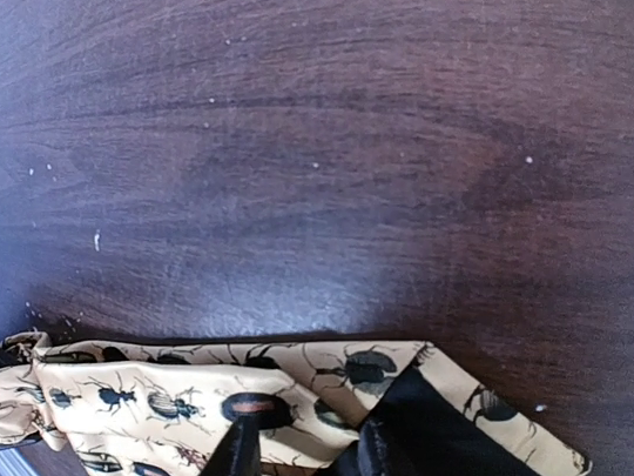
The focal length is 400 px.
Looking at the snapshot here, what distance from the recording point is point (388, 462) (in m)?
0.070

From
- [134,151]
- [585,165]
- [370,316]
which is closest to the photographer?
[585,165]

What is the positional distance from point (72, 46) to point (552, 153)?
0.172 meters

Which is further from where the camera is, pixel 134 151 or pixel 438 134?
pixel 134 151

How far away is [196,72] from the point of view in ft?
0.336

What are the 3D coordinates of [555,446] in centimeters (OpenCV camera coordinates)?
(5.6, 4.9, 7.3)

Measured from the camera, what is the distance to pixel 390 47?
7.9cm

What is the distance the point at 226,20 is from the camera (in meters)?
0.096

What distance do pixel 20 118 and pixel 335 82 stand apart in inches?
6.88

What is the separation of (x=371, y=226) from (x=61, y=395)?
0.147 metres

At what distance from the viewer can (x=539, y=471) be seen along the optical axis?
0.237ft

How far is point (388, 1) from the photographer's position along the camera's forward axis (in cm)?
7.7

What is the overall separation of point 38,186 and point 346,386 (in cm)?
16.4

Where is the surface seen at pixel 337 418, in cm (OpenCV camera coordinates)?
(0.5, 4.5, 9.1)

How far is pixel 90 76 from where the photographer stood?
0.412 ft

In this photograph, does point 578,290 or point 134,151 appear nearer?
point 578,290

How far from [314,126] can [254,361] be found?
0.063 m

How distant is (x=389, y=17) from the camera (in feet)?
0.254

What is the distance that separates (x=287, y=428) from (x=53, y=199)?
0.453 ft

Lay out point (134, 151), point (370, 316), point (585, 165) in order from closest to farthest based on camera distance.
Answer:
point (585, 165)
point (370, 316)
point (134, 151)

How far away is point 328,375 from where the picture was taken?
0.092 meters

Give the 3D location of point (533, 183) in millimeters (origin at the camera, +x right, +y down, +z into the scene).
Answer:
(43, -10, 71)
